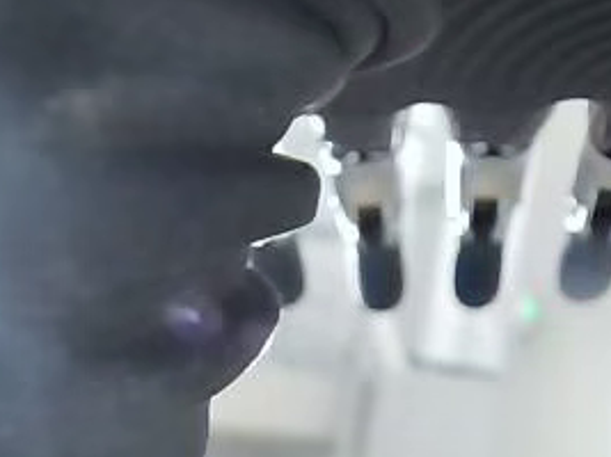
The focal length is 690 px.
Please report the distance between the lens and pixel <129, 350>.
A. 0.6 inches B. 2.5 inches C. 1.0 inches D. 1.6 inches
B
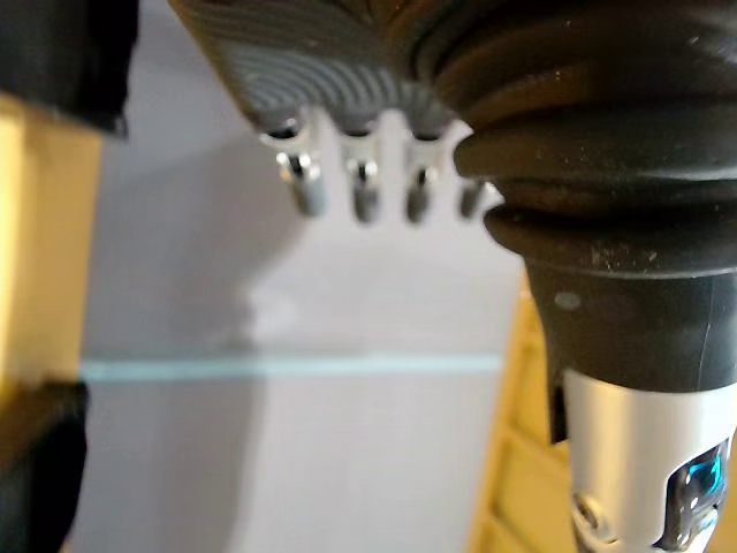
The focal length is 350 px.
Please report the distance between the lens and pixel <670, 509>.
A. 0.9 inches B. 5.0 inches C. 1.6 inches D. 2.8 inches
D
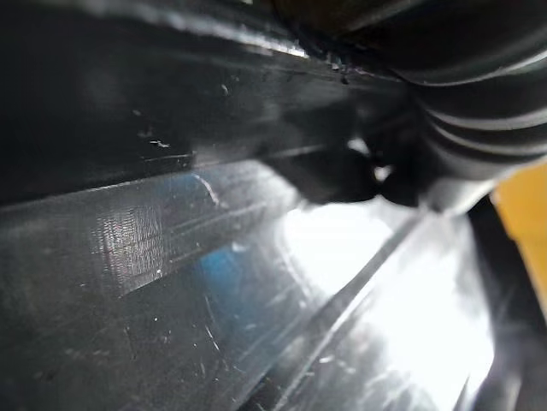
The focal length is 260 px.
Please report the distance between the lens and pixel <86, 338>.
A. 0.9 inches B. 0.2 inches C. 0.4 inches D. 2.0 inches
D
